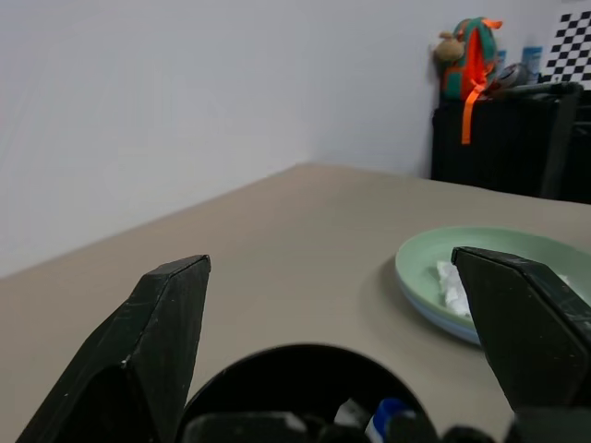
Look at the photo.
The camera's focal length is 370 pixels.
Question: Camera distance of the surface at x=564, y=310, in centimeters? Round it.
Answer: around 7 centimeters

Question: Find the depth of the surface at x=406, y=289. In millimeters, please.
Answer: around 338 millimeters

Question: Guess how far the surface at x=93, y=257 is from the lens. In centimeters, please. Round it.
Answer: around 51 centimeters

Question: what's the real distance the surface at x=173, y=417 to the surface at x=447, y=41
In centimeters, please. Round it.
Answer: around 124 centimeters

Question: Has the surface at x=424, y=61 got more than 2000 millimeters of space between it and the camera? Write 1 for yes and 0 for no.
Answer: 0

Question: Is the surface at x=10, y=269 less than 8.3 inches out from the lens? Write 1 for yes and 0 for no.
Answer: 0

